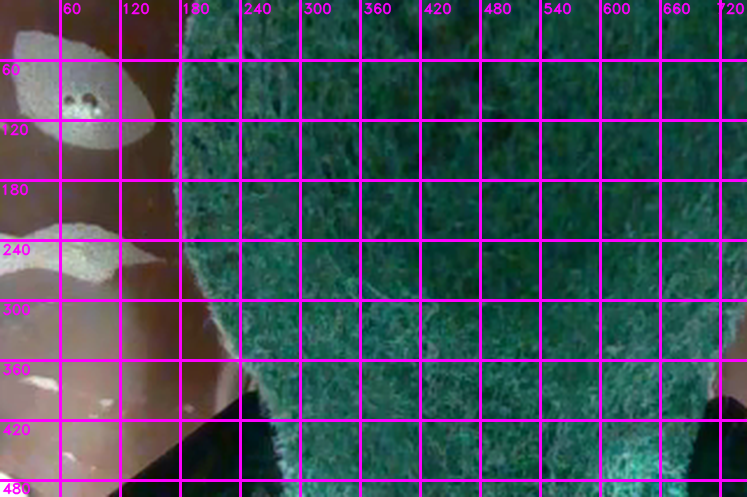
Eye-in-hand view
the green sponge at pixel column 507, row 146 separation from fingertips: 4.2 centimetres
